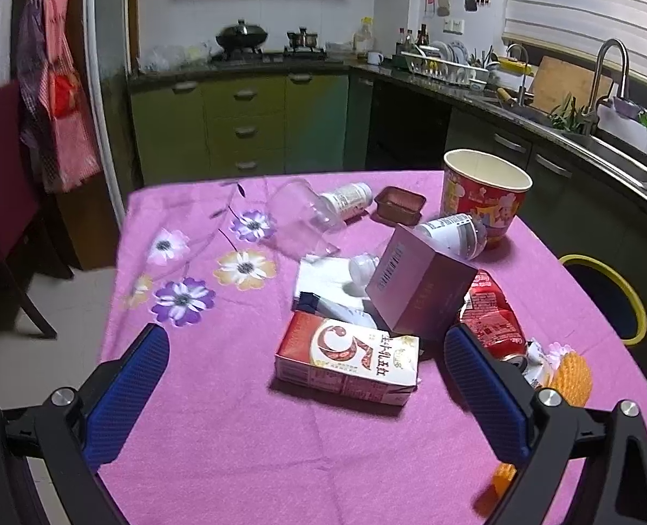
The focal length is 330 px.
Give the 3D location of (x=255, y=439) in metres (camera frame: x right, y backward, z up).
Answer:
(-0.052, -0.235, -0.142)

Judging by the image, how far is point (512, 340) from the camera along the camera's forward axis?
253mm

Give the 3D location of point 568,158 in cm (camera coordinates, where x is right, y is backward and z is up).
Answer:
(71.9, -74.0, 28.2)

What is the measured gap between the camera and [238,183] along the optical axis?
0.516 m

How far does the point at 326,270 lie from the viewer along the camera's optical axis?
39.9 cm

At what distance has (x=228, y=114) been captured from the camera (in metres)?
1.684

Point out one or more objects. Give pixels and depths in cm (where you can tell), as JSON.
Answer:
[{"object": "purple box", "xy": [420, 289], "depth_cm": 26.9}, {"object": "pink flowered tablecloth", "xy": [211, 465], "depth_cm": 21.2}, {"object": "crushed red can", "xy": [493, 321], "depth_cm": 27.6}, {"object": "dark red chair", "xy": [3, 184]}, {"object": "clear cup", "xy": [304, 221]}, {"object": "red-and-white carton", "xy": [348, 360], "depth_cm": 26.1}]

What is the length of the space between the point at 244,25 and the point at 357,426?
82.27 inches

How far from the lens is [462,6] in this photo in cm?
141.2

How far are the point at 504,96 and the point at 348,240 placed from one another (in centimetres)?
128.5

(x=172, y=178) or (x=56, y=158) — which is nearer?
(x=56, y=158)

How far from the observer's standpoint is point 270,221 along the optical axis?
469 millimetres

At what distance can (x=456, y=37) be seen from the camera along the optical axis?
1564 mm

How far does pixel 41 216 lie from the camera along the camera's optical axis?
3.566ft

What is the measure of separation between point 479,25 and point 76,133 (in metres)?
2.071

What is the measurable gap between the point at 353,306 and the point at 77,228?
1.454 m

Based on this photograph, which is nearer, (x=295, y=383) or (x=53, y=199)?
(x=295, y=383)

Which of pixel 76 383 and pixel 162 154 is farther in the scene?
pixel 162 154
